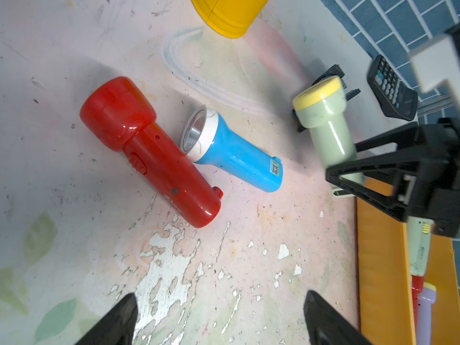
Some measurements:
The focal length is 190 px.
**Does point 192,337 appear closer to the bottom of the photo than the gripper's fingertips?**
yes

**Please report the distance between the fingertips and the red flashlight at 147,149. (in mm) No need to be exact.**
104

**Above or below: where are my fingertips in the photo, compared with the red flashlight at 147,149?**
below

